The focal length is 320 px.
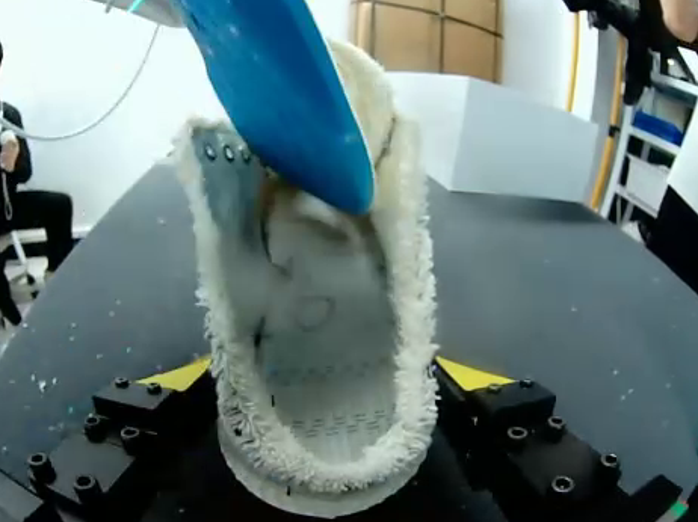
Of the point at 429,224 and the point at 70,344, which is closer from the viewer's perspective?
the point at 70,344

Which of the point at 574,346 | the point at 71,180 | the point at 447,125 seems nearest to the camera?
the point at 574,346

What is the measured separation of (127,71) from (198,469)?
1.69 m

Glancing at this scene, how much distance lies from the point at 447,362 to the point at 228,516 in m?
0.09

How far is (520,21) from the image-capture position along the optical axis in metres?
1.20

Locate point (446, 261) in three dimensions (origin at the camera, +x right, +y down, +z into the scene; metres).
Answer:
(0.071, 0.001, 0.226)

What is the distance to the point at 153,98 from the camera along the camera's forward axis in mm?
1161

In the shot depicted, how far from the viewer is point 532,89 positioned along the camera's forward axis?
54.12 inches

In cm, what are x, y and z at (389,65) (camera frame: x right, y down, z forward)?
(19.3, -86.5, 122.3)

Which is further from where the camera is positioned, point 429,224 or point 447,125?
point 447,125

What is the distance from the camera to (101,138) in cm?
117.1

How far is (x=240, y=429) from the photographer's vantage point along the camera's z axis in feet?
0.25

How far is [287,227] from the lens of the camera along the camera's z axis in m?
0.12

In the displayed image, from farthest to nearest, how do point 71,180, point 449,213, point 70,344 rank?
point 71,180 > point 449,213 > point 70,344

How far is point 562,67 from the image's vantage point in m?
1.13

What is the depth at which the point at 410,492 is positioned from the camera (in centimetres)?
8.9

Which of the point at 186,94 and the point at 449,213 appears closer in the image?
the point at 449,213

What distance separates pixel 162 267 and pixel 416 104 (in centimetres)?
41.0

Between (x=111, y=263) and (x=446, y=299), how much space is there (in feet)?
0.75

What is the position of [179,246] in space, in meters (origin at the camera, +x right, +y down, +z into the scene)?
(-0.123, -0.010, 0.208)

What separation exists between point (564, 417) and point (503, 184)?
0.34 m

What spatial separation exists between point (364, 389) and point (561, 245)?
28.3 centimetres

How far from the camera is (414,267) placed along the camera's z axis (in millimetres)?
99
